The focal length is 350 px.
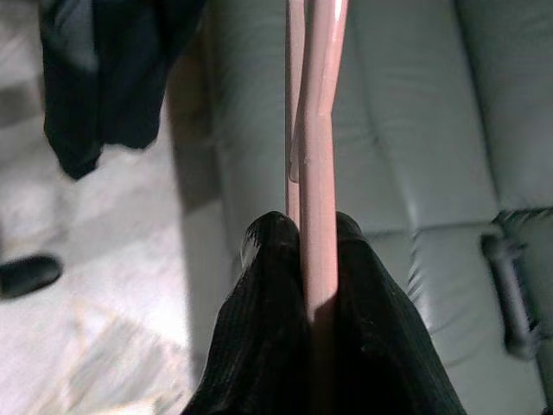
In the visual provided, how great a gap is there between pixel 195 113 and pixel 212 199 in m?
0.21

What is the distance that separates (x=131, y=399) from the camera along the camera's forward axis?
0.69m

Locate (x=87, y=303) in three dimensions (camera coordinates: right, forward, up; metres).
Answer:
(-0.365, 0.683, -0.196)

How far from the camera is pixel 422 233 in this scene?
561mm

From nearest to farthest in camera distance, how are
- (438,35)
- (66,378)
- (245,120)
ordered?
(245,120), (66,378), (438,35)

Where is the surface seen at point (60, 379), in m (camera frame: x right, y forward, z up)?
(-0.393, 0.643, -0.325)

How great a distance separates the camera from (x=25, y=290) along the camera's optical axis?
0.64 meters

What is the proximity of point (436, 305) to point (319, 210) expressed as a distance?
553mm

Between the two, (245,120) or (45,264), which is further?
(45,264)

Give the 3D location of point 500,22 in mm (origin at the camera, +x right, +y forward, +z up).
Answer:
(543, 840, 431)

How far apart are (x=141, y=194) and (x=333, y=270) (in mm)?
765

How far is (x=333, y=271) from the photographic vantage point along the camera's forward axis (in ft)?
0.21

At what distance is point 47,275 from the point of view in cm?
65.5

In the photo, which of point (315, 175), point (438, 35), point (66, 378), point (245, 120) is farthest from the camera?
point (438, 35)

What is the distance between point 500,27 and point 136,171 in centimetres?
91.9

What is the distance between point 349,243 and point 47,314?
2.472 feet

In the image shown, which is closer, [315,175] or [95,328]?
[315,175]

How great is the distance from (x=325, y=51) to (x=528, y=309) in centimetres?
72.7

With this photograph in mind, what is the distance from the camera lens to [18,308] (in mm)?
634

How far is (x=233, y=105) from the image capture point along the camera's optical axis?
1.614 ft

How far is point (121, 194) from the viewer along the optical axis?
0.75 metres

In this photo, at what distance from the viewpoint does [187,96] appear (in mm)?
845

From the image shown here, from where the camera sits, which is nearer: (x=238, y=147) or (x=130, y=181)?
(x=238, y=147)
